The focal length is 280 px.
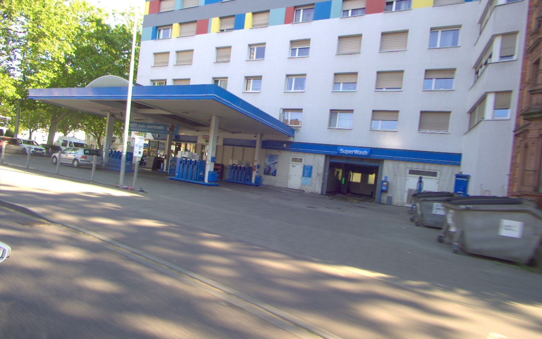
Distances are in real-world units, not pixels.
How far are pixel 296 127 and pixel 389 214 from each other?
36.0 feet

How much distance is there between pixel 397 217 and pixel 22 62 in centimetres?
4142

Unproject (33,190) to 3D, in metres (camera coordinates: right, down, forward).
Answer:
(-7.10, 0.39, 8.27)

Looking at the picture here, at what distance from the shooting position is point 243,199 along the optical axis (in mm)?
13094

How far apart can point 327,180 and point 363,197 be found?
19.2 feet

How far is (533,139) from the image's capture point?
10.4 m

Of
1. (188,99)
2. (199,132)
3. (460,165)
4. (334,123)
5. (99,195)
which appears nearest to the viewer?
(99,195)

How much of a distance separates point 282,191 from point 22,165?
15604 millimetres

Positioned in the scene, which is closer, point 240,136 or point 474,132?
point 474,132

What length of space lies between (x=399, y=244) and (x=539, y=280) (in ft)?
8.26

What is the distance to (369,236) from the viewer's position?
24.3ft

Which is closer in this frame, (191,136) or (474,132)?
(474,132)

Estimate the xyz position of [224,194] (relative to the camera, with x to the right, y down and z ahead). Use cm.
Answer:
(-242, 86, 1412)

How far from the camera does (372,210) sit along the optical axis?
15568 millimetres

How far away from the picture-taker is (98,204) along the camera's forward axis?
744cm

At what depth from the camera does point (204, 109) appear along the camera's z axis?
1636 centimetres

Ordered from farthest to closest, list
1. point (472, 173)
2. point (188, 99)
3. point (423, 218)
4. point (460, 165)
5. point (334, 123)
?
point (334, 123)
point (460, 165)
point (472, 173)
point (188, 99)
point (423, 218)

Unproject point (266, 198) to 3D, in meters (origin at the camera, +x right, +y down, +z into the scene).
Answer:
(-0.33, 1.10, 14.97)

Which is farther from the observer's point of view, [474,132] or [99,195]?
[474,132]

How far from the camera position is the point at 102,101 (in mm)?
18298

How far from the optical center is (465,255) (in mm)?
6538

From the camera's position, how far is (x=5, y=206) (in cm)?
659

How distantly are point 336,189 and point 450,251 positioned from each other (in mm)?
22172
